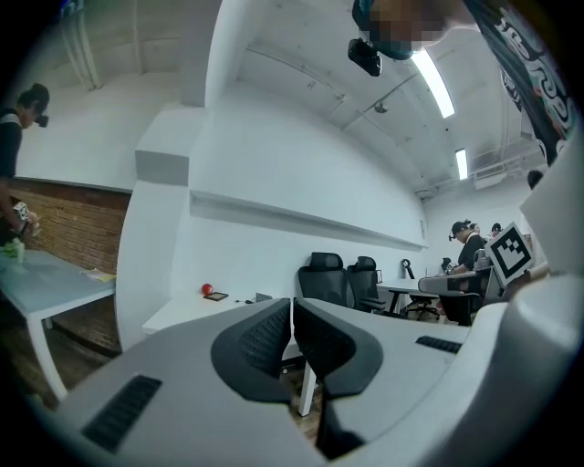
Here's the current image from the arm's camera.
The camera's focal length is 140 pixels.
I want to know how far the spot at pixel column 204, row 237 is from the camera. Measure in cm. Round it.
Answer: 102 centimetres
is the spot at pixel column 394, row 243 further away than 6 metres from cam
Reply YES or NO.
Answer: NO
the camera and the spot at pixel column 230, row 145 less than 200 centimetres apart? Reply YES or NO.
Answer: YES
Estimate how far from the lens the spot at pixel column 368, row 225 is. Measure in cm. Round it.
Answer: 179 centimetres
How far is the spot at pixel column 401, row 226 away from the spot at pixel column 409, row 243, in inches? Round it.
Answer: 22 inches
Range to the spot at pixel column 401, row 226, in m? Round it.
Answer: 2.43 metres
